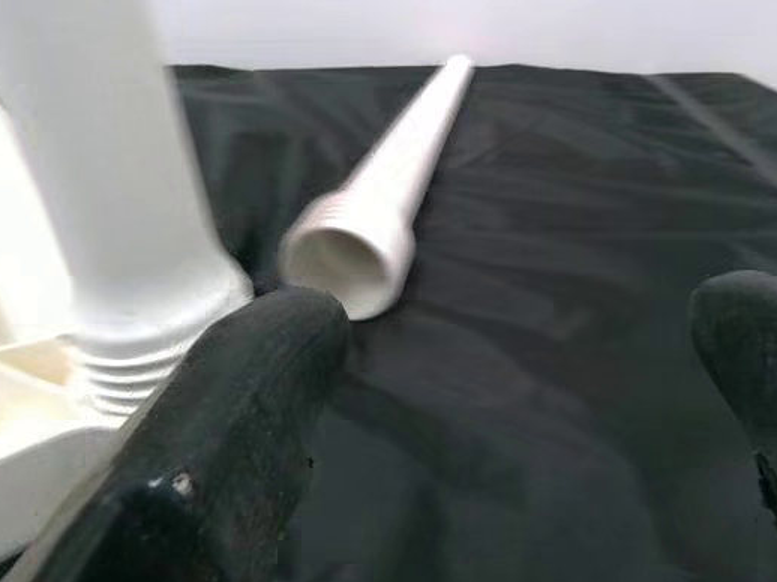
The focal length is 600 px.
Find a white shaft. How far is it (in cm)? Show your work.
Location: (77, 78)
Edges: (27, 163), (181, 116)
Apparent size = √((181 - 27)² + (163 - 116)²) = 161 px
Actual size ≈ 3.7 cm
Distance = focal length · actual size / apparent size = 600 · 3.7 / 161 = 13.8 cm
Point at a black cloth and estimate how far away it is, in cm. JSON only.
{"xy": [531, 447], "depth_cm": 20.4}
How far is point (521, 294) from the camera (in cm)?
27.4
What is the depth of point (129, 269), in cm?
15.5
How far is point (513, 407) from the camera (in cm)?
21.9
